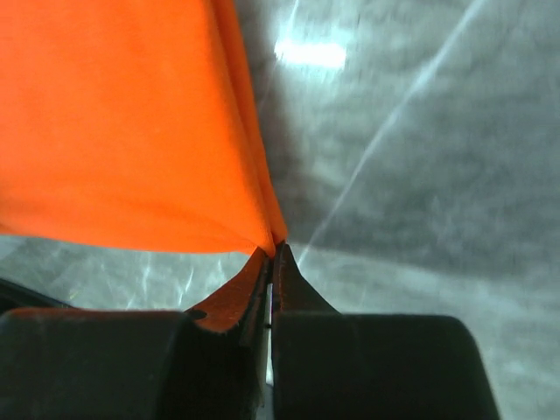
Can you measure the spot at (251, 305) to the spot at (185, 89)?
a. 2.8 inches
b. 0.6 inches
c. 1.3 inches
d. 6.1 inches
a. 2.8 inches
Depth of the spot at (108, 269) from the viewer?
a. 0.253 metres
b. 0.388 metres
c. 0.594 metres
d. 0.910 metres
a. 0.253 metres
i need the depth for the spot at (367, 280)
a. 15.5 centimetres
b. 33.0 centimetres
a. 15.5 centimetres
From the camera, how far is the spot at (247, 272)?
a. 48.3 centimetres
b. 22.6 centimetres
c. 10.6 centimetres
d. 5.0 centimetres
c. 10.6 centimetres
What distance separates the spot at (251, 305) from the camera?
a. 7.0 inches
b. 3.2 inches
b. 3.2 inches
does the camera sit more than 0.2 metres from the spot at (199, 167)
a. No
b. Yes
a. No
